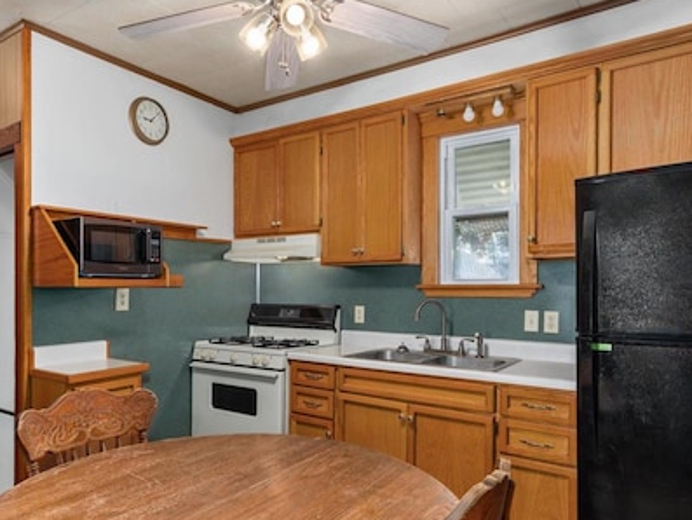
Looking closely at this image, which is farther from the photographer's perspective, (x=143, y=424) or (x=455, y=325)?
(x=455, y=325)

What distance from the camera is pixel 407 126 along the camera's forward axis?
3165 millimetres

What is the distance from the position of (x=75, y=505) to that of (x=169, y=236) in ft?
7.80

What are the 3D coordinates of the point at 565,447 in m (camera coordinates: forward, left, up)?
(2.27, -0.91, -0.79)

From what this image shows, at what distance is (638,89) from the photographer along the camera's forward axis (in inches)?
99.2

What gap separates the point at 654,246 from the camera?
1831 millimetres

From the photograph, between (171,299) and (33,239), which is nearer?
(33,239)

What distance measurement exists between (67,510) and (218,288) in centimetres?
263

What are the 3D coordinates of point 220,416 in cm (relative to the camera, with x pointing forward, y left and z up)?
(324, 81, -100)

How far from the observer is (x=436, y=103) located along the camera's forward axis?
3.13 m

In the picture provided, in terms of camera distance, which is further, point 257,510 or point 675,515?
point 675,515

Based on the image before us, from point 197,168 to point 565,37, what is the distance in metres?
2.26

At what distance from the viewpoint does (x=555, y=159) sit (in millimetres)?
2693

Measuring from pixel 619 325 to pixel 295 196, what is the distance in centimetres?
218

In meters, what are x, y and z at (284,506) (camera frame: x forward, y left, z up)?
(1.22, 0.15, -0.59)

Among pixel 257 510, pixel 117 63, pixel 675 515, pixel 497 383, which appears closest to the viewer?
pixel 257 510

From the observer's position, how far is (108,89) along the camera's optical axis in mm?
2962

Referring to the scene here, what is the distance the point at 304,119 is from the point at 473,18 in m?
1.28

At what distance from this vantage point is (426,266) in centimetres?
322

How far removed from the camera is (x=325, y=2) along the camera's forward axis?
6.08 feet

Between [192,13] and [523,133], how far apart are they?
1.78m

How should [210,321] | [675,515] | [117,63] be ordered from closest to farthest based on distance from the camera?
[675,515] < [117,63] < [210,321]

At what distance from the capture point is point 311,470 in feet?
4.82
